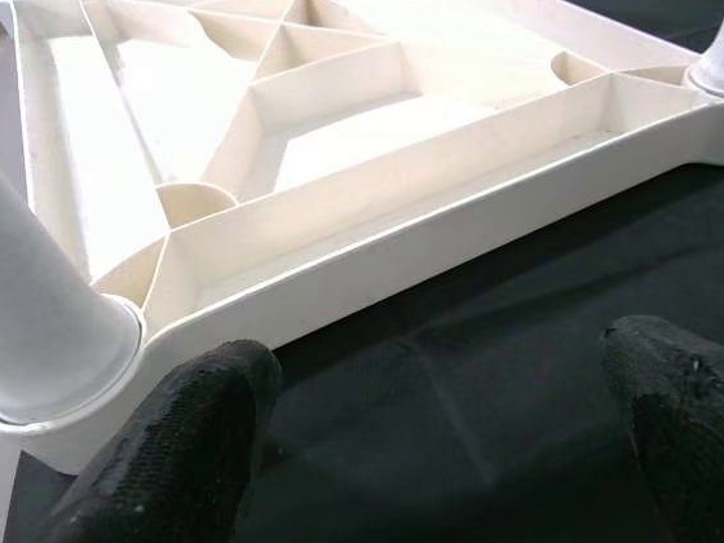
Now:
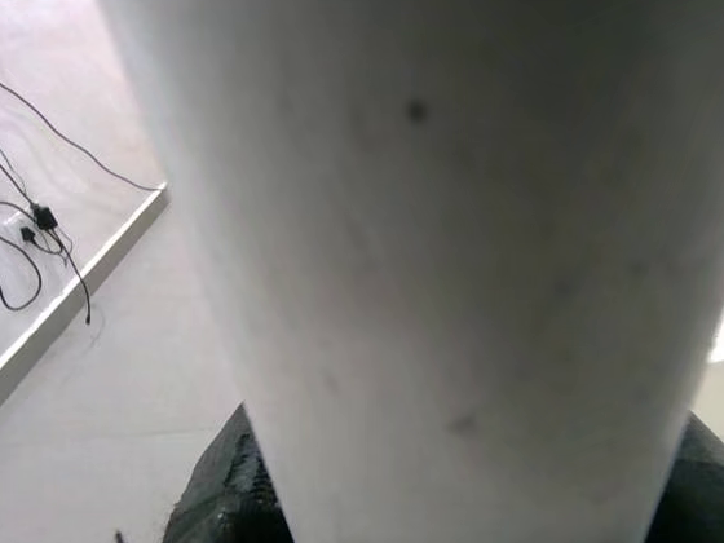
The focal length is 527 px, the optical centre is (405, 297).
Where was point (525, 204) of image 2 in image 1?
out of view
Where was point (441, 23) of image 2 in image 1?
out of view
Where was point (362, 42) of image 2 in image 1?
out of view
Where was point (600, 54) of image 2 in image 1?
out of view
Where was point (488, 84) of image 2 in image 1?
out of view
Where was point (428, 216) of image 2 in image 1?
out of view
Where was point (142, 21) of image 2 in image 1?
out of view
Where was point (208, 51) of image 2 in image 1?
out of view
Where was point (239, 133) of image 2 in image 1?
out of view
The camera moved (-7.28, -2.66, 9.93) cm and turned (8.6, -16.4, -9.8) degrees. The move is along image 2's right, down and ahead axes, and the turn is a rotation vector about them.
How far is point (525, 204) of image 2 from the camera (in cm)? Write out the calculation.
Match in image 1: out of view, so can't triangulate
Estimated depth ≈ 4.6 cm
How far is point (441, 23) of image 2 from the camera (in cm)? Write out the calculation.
Match in image 1: out of view, so can't triangulate
Estimated depth ≈ 4.1 cm
